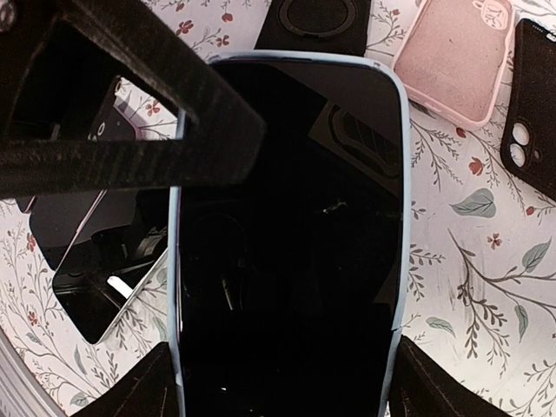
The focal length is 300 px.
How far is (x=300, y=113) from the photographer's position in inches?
3.47

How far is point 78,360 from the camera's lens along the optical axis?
194 millimetres

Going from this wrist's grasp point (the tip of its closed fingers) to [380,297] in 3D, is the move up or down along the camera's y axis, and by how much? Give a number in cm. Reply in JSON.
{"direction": "up", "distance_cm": 2.4}

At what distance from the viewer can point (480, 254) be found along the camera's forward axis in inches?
6.12

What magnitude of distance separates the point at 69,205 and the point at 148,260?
3.73 inches

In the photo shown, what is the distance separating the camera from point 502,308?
0.148 meters

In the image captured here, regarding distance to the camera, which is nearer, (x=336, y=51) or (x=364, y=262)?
(x=364, y=262)

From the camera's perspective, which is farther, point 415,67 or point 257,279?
point 415,67

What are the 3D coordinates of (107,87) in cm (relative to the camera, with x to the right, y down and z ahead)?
(-6.7, -4.7, 9.6)

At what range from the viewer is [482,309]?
0.150 m

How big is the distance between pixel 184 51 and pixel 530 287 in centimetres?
22.7

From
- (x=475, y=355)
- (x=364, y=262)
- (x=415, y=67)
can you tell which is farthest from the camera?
(x=415, y=67)

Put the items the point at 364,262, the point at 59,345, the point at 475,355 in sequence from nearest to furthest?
1. the point at 364,262
2. the point at 475,355
3. the point at 59,345

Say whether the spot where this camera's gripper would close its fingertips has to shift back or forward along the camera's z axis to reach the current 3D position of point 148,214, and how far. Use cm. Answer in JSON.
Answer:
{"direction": "forward", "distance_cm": 9.5}

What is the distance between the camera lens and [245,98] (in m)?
0.090

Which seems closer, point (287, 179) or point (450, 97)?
point (287, 179)

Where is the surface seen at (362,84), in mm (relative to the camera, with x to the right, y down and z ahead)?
(27, -39, 87)

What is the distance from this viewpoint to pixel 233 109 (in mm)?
60

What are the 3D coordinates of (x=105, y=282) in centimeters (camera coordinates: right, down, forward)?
(-12.8, 5.6, 18.7)

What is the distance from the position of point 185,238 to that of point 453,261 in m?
0.155

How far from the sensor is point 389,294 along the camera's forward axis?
85 mm

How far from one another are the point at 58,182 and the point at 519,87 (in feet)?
0.846

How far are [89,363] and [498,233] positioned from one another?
1.069 feet

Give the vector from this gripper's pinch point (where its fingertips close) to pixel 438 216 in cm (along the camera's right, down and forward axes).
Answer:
(9.6, -4.6, 7.0)

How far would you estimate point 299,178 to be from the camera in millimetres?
88

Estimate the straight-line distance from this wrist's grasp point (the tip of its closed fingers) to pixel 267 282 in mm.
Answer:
30
